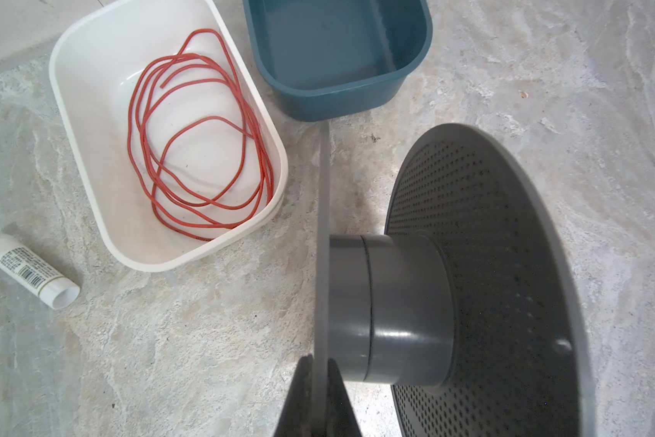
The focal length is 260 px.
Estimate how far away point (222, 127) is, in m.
0.288
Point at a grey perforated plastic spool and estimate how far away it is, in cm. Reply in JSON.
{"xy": [525, 322], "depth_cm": 8.0}
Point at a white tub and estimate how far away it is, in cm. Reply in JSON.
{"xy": [135, 30], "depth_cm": 26.8}
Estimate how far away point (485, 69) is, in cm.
29.5
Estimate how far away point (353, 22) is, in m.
0.307
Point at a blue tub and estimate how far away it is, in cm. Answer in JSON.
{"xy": [340, 32], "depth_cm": 30.5}
